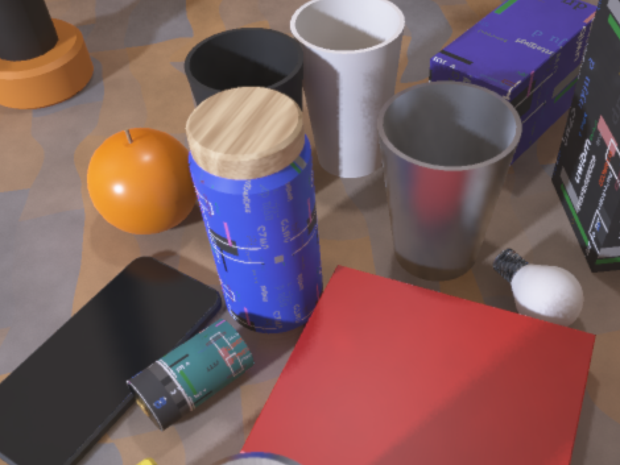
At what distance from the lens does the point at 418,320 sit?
1.237 feet

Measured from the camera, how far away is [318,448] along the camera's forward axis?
328mm

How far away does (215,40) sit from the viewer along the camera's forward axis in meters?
0.441

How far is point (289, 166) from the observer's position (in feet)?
1.092

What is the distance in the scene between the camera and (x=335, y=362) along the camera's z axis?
0.362 m

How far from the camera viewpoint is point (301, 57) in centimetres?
41.9

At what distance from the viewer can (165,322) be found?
1.365ft

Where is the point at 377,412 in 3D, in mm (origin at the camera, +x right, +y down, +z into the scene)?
(34, 91, 339)

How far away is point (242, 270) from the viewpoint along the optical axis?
0.369 meters

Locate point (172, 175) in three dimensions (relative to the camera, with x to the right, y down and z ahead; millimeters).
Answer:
(-85, -35, 442)

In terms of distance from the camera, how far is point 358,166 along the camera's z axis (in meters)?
0.497
